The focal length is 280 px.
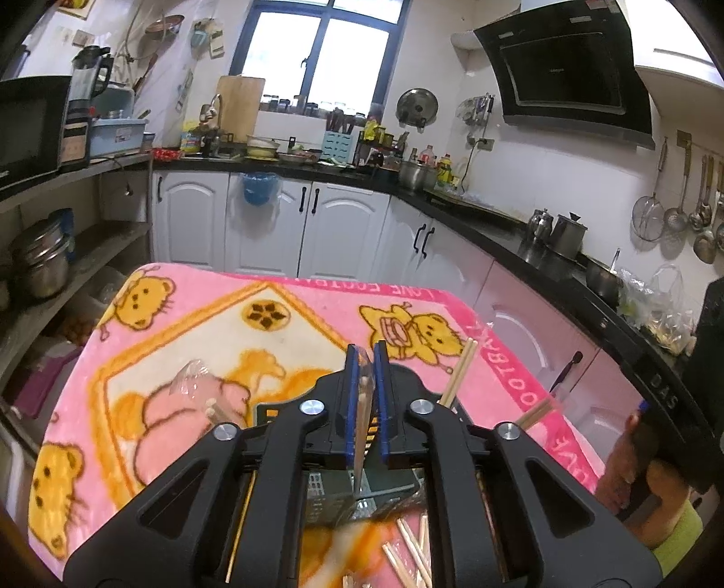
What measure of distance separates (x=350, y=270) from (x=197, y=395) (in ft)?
4.271

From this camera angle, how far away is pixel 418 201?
1104 millimetres

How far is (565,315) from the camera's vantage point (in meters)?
0.468

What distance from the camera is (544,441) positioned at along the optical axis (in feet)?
1.025

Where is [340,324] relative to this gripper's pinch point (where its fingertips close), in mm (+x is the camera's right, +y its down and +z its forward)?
(-38, 31, 377)

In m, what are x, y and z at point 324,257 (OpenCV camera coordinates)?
(-0.201, -0.167, 1.490)

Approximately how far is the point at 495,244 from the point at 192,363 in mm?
722

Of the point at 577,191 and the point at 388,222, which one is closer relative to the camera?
the point at 577,191

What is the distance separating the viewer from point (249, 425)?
0.278 meters

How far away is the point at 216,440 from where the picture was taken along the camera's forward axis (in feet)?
0.198

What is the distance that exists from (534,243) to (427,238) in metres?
0.429

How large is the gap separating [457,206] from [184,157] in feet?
4.229

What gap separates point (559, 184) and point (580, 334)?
0.910 m

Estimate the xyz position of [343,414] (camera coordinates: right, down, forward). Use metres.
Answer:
(-0.006, 0.039, 0.078)

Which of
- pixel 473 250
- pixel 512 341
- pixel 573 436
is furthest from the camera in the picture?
pixel 473 250

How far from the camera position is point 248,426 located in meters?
0.277

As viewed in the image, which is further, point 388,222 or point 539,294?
point 388,222

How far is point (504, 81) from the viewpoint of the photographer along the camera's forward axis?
3.326 feet

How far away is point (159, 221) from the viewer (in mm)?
1134

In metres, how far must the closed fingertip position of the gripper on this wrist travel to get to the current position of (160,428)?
0.281

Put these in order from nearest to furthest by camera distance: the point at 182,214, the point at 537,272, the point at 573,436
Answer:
1. the point at 573,436
2. the point at 537,272
3. the point at 182,214

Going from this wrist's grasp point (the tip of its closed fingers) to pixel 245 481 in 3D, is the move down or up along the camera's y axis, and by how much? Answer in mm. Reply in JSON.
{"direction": "down", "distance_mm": 18}

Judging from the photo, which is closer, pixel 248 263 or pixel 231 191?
pixel 231 191

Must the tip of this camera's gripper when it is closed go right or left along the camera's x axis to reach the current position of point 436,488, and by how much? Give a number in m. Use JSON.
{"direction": "right", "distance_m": 0.017}

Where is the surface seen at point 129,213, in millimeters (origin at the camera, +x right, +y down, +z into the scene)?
(-1214, -390, 1043)

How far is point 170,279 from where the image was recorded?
1.561ft

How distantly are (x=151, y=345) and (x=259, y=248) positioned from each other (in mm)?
1108
